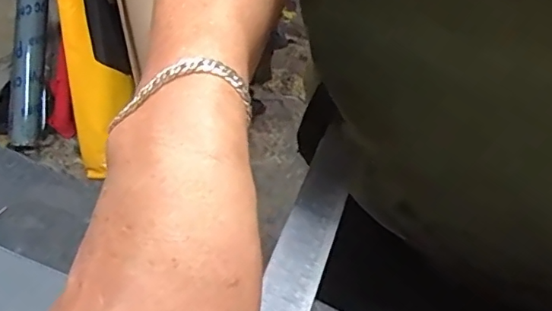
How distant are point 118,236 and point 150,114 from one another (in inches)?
1.91

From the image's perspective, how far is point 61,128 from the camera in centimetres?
178.1

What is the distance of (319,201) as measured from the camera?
0.361 m

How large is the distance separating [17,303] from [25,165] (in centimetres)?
12.7

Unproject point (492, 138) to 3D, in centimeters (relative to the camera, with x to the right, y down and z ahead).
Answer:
(12.0, -1.1, 33.2)

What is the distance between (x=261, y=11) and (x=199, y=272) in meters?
0.138

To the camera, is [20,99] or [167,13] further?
[20,99]

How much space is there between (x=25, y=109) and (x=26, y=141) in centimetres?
11.1

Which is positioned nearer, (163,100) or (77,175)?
(163,100)

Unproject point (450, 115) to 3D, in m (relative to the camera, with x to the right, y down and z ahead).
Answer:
(0.100, -0.025, 0.340)

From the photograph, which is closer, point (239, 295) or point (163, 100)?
point (239, 295)

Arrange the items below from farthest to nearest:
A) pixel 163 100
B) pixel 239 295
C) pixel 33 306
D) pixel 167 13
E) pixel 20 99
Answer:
pixel 20 99, pixel 33 306, pixel 167 13, pixel 163 100, pixel 239 295

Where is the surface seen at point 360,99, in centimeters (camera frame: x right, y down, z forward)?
(5.2, -3.8, 36.3)

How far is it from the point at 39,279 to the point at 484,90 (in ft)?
0.905

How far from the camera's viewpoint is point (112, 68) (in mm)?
1676

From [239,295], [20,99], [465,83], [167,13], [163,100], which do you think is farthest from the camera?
[20,99]

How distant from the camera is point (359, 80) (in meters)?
0.352

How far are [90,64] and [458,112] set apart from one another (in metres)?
1.502

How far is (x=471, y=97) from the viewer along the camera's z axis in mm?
324

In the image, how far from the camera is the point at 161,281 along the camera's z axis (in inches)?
6.41

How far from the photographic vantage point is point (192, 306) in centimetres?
16.4

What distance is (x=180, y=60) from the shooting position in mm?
200

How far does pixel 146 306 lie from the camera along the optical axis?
0.528 feet
